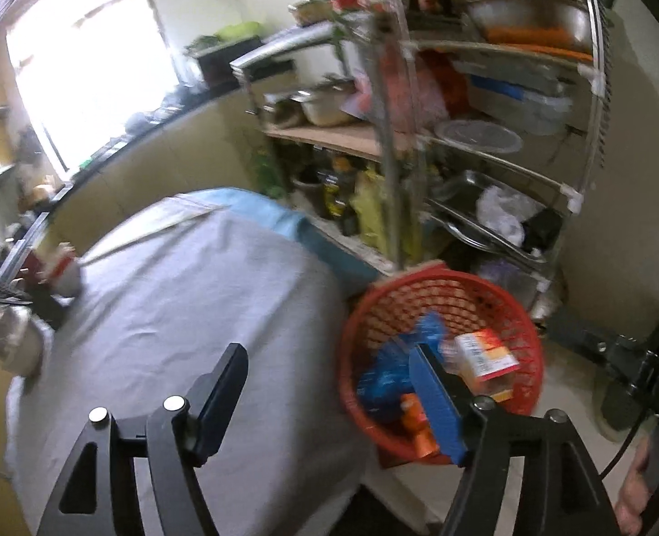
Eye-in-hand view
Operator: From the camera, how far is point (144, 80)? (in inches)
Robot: Roughly 53.7 inches from the viewpoint.
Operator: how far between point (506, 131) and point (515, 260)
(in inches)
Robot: About 10.4 inches.
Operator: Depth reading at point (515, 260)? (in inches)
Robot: Estimated at 18.0 inches.
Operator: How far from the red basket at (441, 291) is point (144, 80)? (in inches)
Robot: I get 90.4 inches.
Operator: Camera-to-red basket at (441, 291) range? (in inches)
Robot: I'd say 14.5 inches.
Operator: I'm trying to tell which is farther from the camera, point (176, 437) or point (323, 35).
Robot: Point (323, 35) is the farther one.
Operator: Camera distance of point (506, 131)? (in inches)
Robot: 17.2 inches from the camera.
